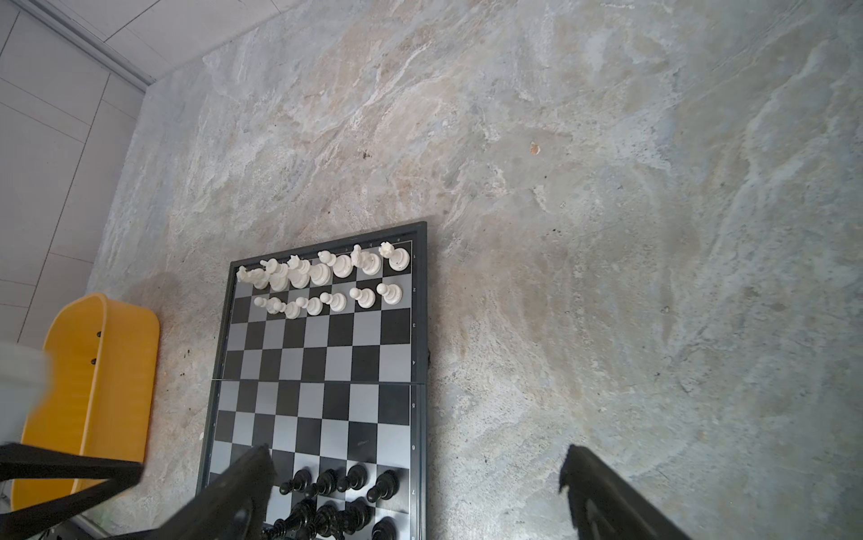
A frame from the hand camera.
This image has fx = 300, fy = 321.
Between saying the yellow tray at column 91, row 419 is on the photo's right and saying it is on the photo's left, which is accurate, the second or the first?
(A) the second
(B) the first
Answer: A
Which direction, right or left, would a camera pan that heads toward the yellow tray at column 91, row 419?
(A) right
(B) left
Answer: B
